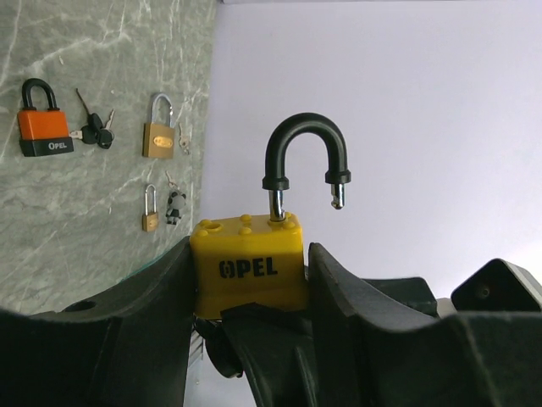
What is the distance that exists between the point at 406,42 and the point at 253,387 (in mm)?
648

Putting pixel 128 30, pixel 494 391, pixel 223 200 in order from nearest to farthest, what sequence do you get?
pixel 494 391, pixel 128 30, pixel 223 200

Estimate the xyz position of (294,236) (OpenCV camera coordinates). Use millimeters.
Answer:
(9, 12, 126)

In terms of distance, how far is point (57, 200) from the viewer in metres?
0.363

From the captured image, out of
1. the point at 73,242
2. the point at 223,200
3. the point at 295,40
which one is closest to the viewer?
the point at 73,242

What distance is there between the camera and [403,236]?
0.639m

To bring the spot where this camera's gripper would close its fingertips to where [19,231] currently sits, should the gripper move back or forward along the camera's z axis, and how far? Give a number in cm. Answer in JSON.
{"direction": "forward", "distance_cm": 17.7}

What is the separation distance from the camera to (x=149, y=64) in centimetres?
48.1

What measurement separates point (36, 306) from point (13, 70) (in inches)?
9.41

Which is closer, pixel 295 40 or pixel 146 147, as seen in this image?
pixel 146 147

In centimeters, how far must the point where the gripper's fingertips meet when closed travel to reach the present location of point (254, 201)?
56.5

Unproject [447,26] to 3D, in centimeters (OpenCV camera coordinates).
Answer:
(31.5, -31.7, 58.1)

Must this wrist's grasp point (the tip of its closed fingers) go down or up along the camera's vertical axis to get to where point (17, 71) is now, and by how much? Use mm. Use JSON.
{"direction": "up", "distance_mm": 142}

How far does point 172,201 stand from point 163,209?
0.069 ft

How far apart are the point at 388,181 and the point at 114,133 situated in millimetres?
479

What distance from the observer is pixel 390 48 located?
610 millimetres

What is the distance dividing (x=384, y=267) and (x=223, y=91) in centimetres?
49.3

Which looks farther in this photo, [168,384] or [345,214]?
[345,214]

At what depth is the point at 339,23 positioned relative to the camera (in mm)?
630

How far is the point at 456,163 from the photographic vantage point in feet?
1.970

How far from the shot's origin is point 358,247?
664 millimetres

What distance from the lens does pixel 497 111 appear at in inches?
22.62

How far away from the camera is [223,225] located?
134 millimetres

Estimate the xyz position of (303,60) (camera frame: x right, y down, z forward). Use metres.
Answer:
(0.067, -0.287, 0.655)

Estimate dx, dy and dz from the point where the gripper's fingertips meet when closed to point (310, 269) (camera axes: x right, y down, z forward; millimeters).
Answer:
(21, 6, -28)

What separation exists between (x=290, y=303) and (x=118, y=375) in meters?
0.077

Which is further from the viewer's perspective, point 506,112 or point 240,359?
point 506,112
